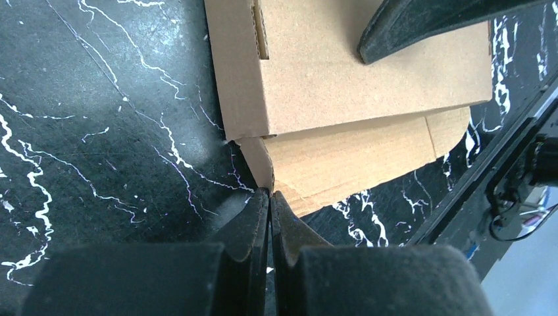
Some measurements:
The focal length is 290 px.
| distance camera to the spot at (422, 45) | 0.168 metres |
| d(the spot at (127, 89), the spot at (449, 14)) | 0.152 metres |
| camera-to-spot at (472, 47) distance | 0.198 metres |
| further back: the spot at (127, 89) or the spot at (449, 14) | the spot at (127, 89) |
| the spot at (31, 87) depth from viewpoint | 0.124 metres |
